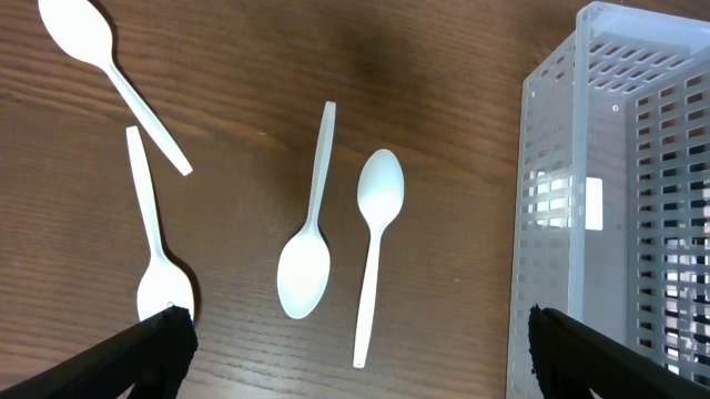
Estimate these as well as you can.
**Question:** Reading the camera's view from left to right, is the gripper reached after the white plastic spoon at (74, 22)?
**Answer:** yes

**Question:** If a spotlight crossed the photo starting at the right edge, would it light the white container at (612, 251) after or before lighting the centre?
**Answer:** before

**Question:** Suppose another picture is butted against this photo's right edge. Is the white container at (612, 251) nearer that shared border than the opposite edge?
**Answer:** yes

